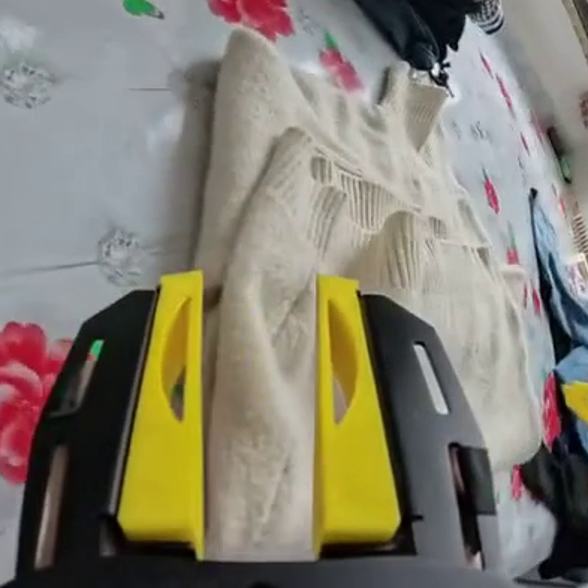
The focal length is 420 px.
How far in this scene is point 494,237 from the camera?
1.079 m

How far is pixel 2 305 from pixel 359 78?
2.200 ft

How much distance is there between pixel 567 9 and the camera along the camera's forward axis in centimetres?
208.6

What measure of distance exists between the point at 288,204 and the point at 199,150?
11.1 cm

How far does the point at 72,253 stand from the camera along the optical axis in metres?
0.302

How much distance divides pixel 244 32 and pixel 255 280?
275 mm

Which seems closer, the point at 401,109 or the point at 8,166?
the point at 8,166

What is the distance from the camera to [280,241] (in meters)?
0.373

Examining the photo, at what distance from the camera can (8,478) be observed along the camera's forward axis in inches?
9.18

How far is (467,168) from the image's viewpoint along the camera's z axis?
1.025m

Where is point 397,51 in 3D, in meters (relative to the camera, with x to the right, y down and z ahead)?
(0.241, -0.547, 0.850)

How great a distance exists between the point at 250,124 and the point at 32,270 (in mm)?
235

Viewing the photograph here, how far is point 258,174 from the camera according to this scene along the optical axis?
37.5 centimetres

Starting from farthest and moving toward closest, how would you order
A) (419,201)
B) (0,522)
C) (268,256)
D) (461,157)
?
(461,157), (419,201), (268,256), (0,522)

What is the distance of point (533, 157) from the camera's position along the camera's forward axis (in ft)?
6.315

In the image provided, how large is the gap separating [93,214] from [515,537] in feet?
3.905

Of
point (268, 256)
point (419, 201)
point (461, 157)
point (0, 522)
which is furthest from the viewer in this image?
point (461, 157)

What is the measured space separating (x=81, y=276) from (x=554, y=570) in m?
1.973

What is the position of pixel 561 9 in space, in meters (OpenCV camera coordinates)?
(1.828, -1.863, 2.098)

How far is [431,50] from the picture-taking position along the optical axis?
86.3 cm

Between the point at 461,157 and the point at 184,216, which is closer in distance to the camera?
the point at 184,216

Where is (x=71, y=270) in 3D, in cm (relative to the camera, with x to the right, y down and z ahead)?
(-17.3, -1.8, 29.9)

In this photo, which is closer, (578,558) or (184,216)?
(184,216)
